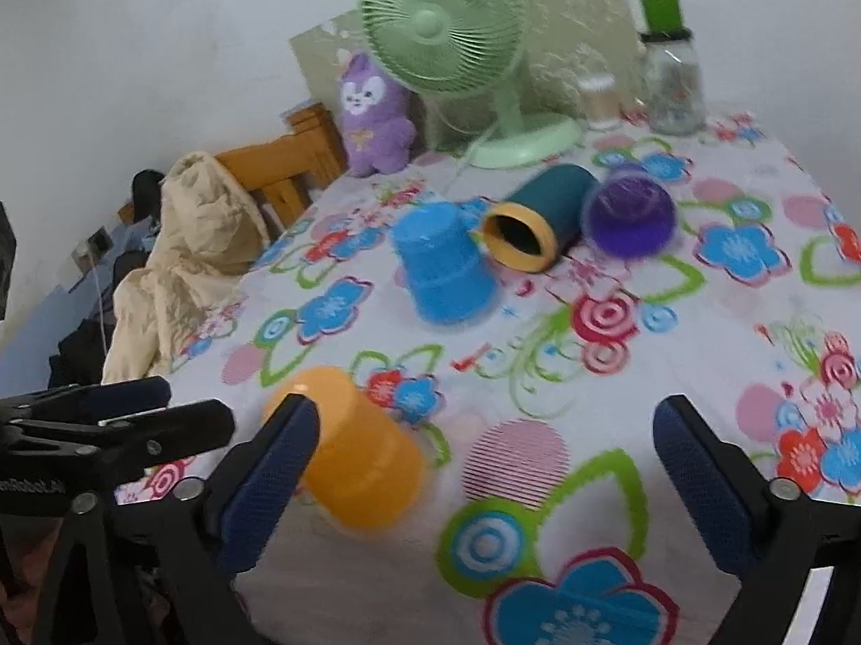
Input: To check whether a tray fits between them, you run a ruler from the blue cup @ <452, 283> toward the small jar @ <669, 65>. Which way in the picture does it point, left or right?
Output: right
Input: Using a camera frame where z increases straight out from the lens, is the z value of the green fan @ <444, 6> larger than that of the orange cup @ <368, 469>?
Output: yes
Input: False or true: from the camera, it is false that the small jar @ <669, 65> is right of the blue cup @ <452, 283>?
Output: false
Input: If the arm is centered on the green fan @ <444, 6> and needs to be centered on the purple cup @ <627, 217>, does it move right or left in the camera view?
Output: right
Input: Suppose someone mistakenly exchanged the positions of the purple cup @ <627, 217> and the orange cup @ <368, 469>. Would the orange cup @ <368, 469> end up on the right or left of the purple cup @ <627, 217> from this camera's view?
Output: right
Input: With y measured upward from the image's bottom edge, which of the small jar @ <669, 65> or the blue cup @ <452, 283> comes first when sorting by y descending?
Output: the small jar
